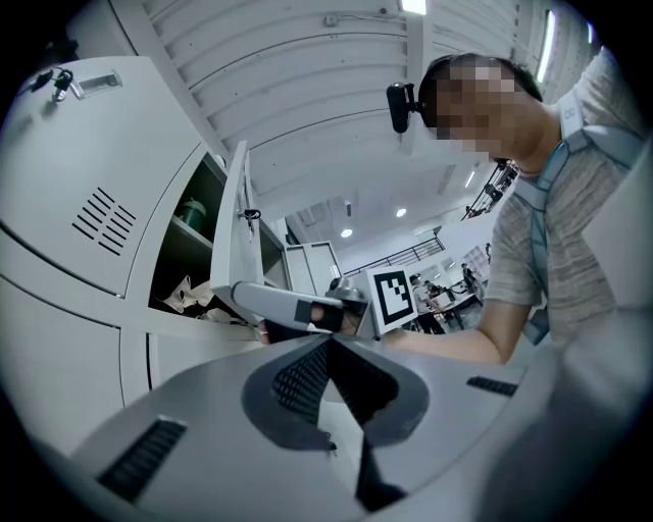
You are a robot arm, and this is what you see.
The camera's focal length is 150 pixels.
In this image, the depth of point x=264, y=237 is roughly 64.0 cm.
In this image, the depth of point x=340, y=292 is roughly 16.2 cm.
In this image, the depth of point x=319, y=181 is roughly 149.5 cm.
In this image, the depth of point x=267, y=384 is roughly 4.9 cm.
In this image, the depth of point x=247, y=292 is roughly 13.0 cm.
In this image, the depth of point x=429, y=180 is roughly 471.9 cm.
